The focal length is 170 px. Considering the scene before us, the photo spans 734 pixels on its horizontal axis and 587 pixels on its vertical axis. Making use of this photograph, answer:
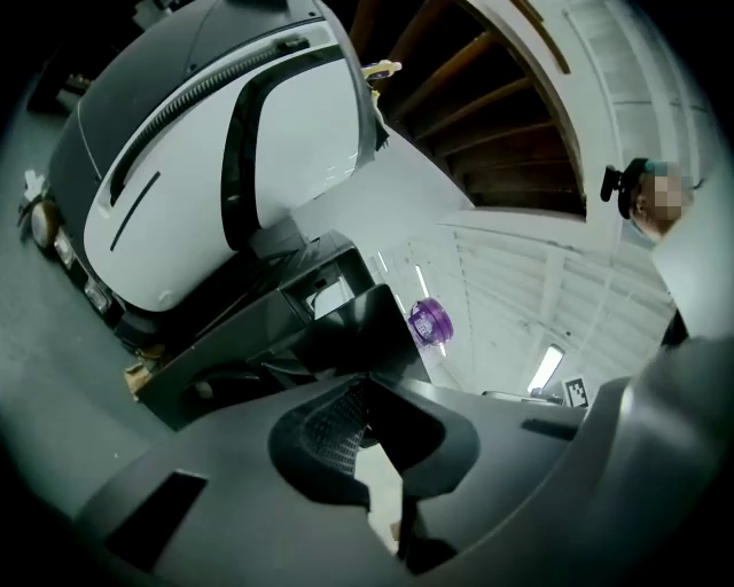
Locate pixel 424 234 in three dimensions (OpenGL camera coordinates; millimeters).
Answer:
(1235, 1173, -3477)

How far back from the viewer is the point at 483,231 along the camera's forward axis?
68.07 inches

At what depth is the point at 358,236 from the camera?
1.632 metres

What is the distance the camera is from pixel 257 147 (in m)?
0.246

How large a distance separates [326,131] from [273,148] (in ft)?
0.371

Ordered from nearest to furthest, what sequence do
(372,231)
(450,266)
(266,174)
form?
(266,174) → (372,231) → (450,266)

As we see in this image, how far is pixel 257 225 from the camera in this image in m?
0.393

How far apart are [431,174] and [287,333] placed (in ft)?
6.400

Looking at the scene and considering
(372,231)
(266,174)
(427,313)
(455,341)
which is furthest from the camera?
(455,341)

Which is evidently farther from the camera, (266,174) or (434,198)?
(434,198)

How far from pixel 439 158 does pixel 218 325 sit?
6.816 ft

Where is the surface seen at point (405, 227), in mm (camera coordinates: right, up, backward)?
(408, 655, -1742)

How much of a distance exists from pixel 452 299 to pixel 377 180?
3.221 meters

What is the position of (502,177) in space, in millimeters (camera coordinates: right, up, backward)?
(1200, 994, -1131)

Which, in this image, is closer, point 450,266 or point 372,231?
point 372,231

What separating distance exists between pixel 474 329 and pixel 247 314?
161.29 inches

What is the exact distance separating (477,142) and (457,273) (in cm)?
245.2

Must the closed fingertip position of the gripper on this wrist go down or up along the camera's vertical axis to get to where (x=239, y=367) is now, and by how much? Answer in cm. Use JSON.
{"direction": "down", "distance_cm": 8.3}

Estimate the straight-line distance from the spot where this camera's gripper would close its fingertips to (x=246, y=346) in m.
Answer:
0.258

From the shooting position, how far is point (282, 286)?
0.806 ft

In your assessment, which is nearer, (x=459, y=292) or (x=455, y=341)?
(x=459, y=292)

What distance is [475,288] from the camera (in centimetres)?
276.6

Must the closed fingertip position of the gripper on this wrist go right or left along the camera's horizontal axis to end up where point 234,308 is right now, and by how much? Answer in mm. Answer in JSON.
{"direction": "left", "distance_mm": 240}

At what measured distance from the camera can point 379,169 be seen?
138.2 cm

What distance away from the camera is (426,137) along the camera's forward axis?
129.7cm

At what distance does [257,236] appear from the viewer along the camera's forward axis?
141.4cm

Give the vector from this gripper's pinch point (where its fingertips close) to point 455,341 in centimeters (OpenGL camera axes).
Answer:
(258.5, -144.7, -449.3)
